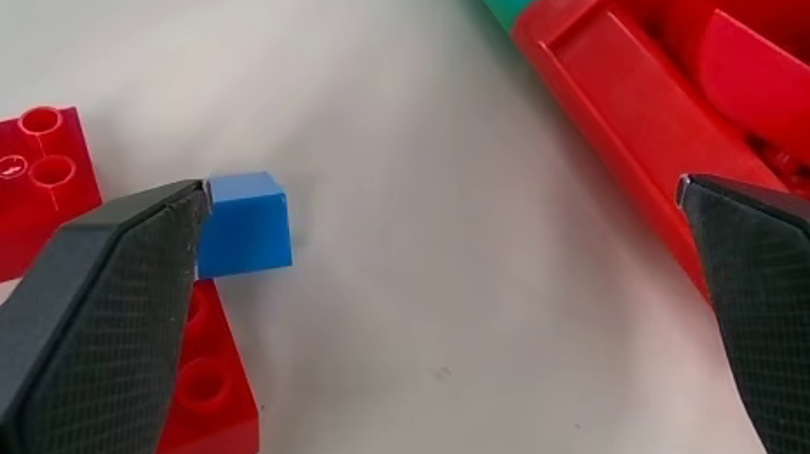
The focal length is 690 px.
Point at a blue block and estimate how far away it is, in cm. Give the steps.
Position in the image: (244, 221)
Endpoints: (237, 174), (246, 274)
Apparent span = sqrt((246 - 237)**2 + (274 - 174)**2) = 100 px
Actual span ~ 2.2 cm
Distance = focal length * actual span / apparent span = 690 * 2.2 / 100 = 15.2 cm
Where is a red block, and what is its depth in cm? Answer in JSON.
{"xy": [9, 186], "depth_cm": 14.4}
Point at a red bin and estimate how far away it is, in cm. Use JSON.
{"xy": [636, 68], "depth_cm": 18.0}
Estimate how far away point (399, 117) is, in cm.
20.8
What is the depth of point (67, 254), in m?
0.071
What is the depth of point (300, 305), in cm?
16.0
